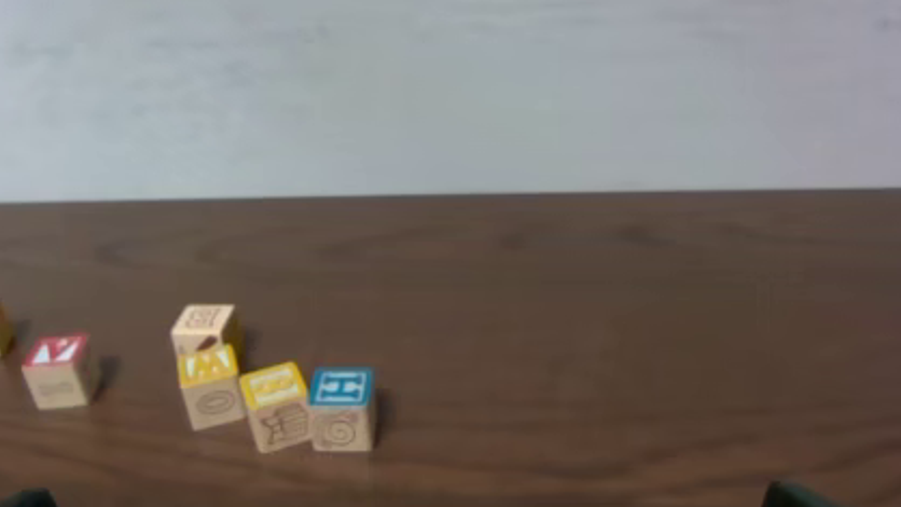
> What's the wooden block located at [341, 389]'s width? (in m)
About 0.03 m, judging by the image.
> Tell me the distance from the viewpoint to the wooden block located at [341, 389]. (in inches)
Around 13 in.
